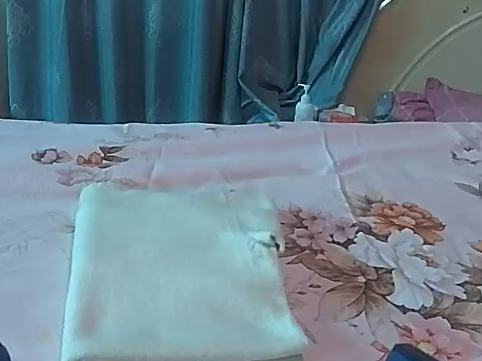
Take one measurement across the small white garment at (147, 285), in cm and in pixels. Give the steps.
True size ≈ 18.0 cm
Endpoints: (70, 281), (284, 294)
Size in the image = sqrt((284 - 70)^2 + (294 - 281)^2) = 214 px
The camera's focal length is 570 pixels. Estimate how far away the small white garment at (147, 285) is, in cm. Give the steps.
Distance = focal length * true size / size in the image = 570 * 18.0 / 214 = 47.9 cm
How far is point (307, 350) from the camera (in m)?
0.446
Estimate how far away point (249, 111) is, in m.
1.933
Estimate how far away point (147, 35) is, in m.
1.840
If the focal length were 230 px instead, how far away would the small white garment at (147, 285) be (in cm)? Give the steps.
Distance = focal length * true size / size in the image = 230 * 18.0 / 214 = 19.3 cm
